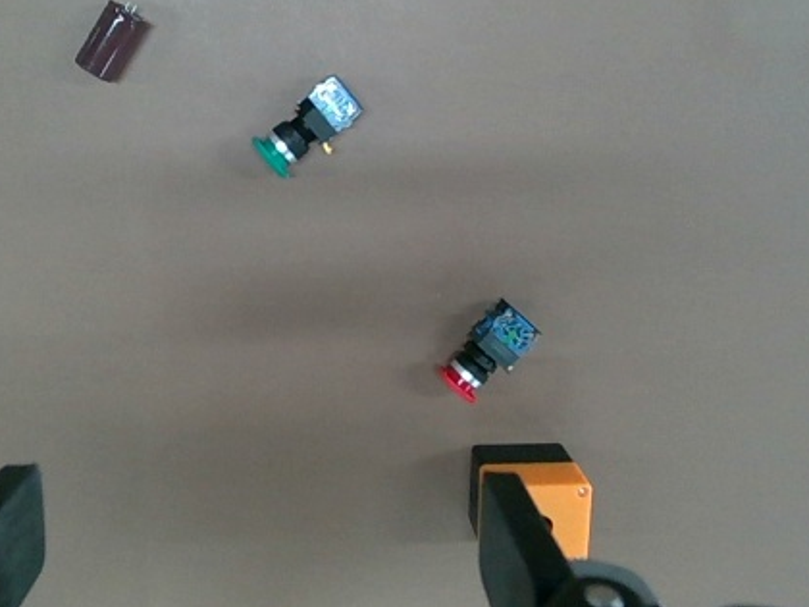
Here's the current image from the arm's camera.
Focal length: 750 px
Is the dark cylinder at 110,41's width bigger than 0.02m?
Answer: yep
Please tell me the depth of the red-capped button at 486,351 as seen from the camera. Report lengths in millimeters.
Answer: Around 567mm.
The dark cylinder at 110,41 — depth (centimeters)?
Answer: Approximately 52.0cm.
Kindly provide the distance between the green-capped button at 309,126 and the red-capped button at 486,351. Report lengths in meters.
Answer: approx 0.217m
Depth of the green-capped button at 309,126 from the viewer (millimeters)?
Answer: Roughly 532mm.
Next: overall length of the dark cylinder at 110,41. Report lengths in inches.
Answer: Probably 2.2in.
